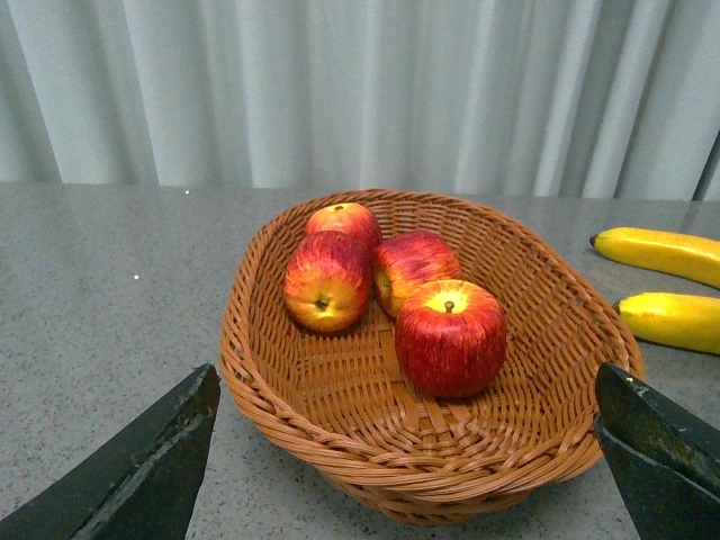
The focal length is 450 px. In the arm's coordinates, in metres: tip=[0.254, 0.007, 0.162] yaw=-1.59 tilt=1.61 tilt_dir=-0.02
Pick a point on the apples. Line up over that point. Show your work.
Apples: pixel (451, 338)
Going straight down, the gripper lands: below the picture
Error right in the picture ≈ 0.044 m
Error up in the picture ≈ 0.120 m
Picture right, in the arm's axes = (cos(yaw), sin(yaw)) = (cos(-1.59), sin(-1.59)) = (-0.019, -1.000)
Picture up, in the arm's axes = (-sin(yaw), cos(yaw)) = (1.000, -0.019)
Move = error right × picture right + error up × picture up = 0.044 × (-0.019, -1.000) + 0.120 × (1.000, -0.019) = (0.119, -0.046) m
Goal = tip + move = (0.254, 0.007) + (0.119, -0.046) = (0.373, -0.039) m
Length of the move = √(0.119² + (-0.046)²) = 0.128 m
Lined up to begin with (within 0.02 m)? 0.128 ≥ 0.02, so no
